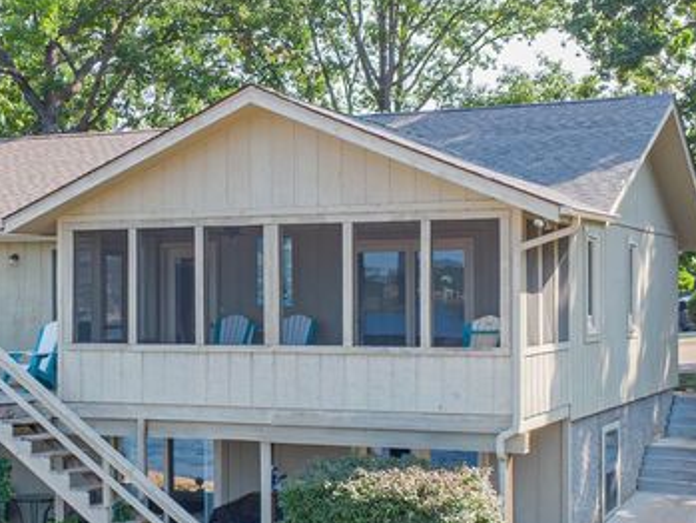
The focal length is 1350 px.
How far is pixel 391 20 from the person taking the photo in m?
37.8

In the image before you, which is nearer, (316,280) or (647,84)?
(316,280)

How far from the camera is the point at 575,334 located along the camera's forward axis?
1617 centimetres

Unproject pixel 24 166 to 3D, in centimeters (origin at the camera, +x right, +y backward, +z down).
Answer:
(-510, -2094, -150)

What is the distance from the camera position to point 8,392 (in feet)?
51.2

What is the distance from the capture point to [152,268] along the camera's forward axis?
1578cm

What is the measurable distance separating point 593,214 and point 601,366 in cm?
321

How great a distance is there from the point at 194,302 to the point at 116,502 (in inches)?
97.0

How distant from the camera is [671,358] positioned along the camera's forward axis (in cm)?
2222

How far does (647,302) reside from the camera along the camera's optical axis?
20.2 meters

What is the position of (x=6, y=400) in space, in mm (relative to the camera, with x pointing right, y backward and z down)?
(-4037, -15597, 1640)

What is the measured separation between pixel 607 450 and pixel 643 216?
3.77m

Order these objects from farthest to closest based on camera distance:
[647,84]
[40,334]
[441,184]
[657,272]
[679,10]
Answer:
[647,84], [679,10], [657,272], [40,334], [441,184]

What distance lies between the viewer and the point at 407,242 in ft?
48.5

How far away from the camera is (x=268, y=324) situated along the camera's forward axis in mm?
15050

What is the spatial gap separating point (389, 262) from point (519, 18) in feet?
78.1

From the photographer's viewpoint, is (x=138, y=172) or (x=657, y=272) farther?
(x=657, y=272)

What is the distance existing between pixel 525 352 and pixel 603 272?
151 inches

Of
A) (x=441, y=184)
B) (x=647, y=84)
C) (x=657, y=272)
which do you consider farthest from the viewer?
(x=647, y=84)

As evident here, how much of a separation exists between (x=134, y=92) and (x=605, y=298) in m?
21.0

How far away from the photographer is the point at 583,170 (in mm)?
16258

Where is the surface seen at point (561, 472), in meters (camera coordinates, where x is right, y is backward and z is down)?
(2.39, -15.56, 2.39)

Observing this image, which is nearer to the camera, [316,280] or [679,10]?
[316,280]
